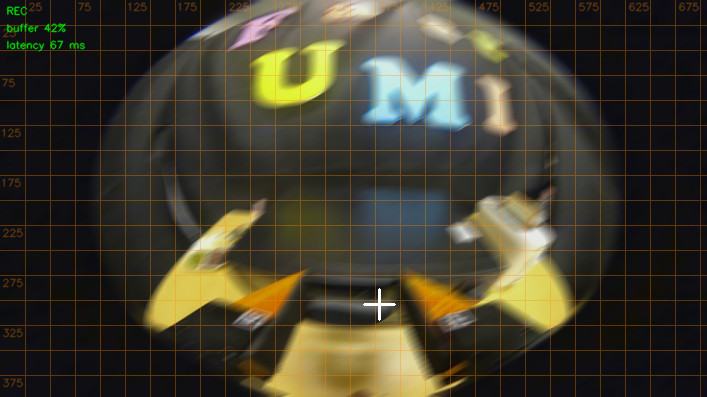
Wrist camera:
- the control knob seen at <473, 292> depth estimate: 5 inches
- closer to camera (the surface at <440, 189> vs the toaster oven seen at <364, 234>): The toaster oven seen at <364, 234>
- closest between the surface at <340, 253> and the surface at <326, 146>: The surface at <340, 253>
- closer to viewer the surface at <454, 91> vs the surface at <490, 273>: The surface at <490, 273>
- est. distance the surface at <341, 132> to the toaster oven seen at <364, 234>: 17 inches
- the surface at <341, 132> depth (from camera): 20 inches
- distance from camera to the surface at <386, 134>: 21 inches
